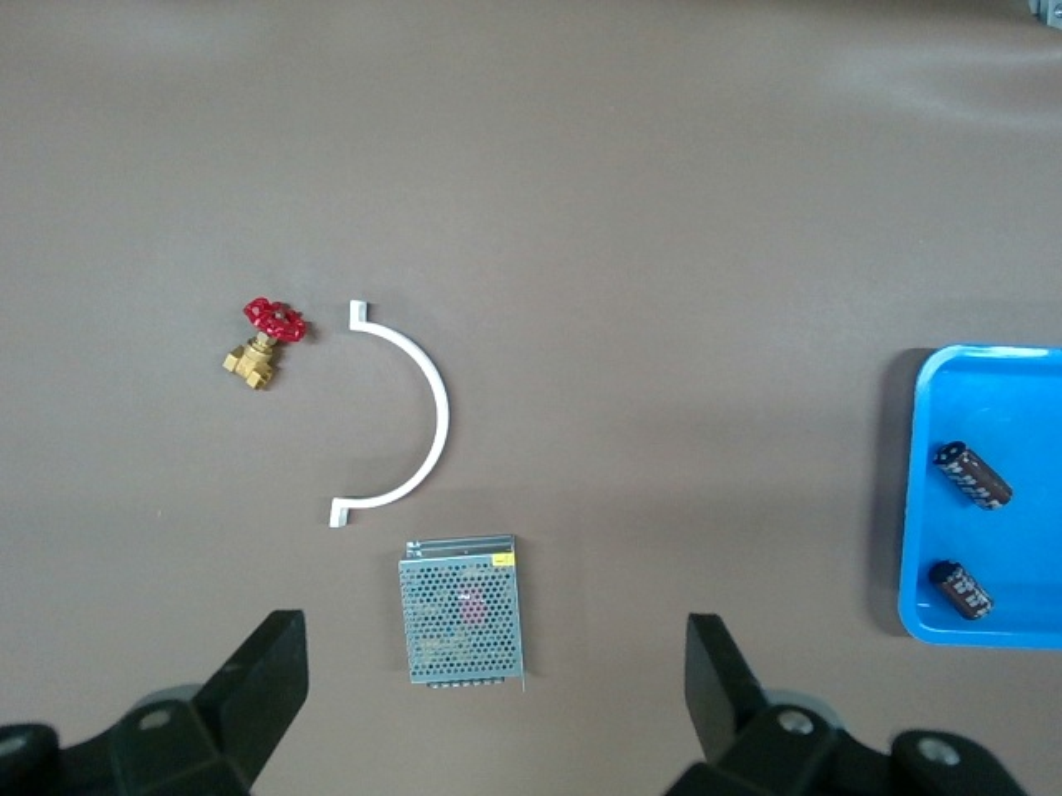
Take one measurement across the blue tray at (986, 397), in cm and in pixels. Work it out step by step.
True span ≈ 26.4 cm
Opposite edges: (980, 345), (980, 645)
Span in pixels = 645 - 345 = 300 px
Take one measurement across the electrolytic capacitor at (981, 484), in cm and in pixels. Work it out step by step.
True span ≈ 7.0 cm
Opposite edges: (944, 446), (1002, 505)
Span in pixels = √((1002 - 944)² + (505 - 446)²) = 83 px
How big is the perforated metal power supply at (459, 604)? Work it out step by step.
True span ≈ 12.5 cm
Opposite edges: (455, 539), (466, 685)
Span in pixels = √((466 - 455)² + (685 - 539)²) = 146 px
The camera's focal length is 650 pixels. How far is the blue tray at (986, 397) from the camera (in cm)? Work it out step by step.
Distance = focal length · true span / span in pixels = 650 · 26.4 / 300 = 57.2 cm
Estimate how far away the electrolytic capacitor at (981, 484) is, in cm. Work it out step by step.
Distance = focal length · true span / span in pixels = 650 · 7.0 / 83 = 54.8 cm
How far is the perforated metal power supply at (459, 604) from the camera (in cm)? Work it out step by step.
Distance = focal length · true span / span in pixels = 650 · 12.5 / 146 = 55.7 cm
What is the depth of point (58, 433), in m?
0.573
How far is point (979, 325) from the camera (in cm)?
57.4
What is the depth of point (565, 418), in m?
0.576
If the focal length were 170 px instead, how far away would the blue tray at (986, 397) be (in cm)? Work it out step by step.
Distance = focal length · true span / span in pixels = 170 · 26.4 / 300 = 15.0 cm
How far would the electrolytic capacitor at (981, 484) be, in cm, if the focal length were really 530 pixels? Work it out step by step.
Distance = focal length · true span / span in pixels = 530 · 7.0 / 83 = 44.7 cm
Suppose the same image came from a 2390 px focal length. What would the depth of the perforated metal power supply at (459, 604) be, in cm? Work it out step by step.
Distance = focal length · true span / span in pixels = 2390 · 12.5 / 146 = 204.6 cm
